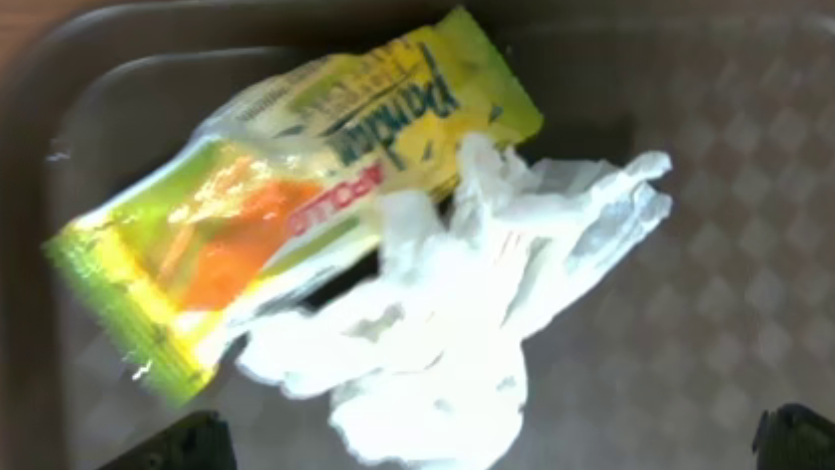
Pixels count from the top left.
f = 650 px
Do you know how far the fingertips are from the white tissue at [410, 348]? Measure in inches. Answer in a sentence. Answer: The distance separating the white tissue at [410, 348] from the fingertips is 3.6 inches.
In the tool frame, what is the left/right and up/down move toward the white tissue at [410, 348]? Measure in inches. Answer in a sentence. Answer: To line the gripper up with the white tissue at [410, 348] in its own frame, it should move 0.9 inches left and 1.7 inches down.
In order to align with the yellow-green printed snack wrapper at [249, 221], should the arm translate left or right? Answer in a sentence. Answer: With the gripper as reference, the yellow-green printed snack wrapper at [249, 221] sits to the left.
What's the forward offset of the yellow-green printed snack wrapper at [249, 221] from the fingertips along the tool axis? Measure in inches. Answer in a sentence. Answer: The gripper's remaining advance to be level with the yellow-green printed snack wrapper at [249, 221] is 3.6 inches.
